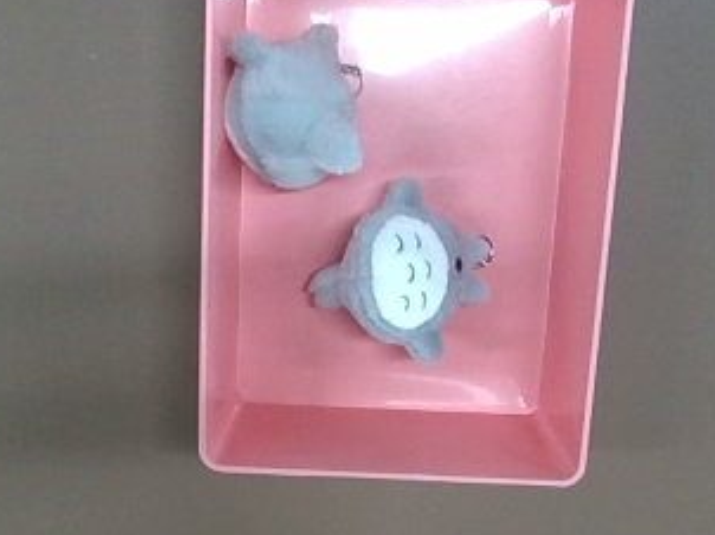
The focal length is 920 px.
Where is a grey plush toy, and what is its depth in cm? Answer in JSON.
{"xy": [403, 275], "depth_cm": 57.4}
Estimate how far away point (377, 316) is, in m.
0.581
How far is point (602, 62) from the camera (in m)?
0.553
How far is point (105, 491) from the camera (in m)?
0.679
